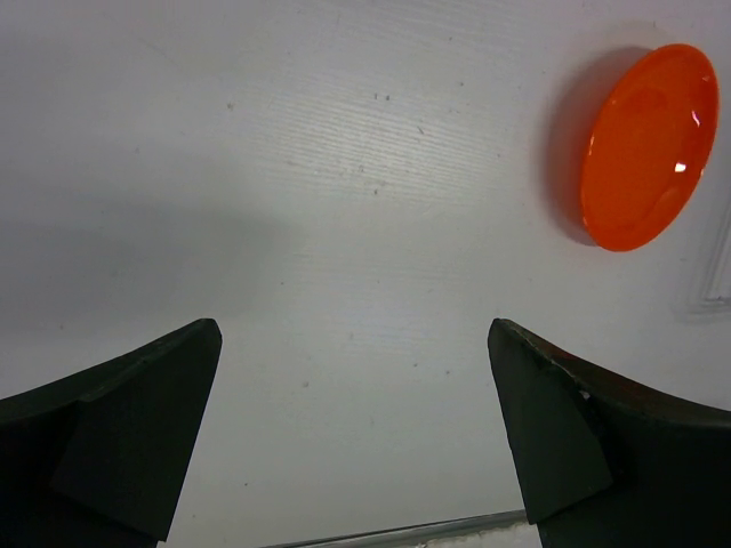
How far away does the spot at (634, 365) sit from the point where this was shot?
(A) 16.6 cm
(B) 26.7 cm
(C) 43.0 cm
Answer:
C
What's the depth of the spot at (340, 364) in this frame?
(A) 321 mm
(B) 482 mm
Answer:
A
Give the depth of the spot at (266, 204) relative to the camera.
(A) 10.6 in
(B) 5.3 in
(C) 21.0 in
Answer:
A
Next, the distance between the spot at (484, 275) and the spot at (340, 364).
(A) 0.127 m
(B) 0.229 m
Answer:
A
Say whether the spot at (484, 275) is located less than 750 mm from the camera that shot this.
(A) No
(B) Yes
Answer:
B
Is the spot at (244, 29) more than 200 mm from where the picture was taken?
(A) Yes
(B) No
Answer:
A
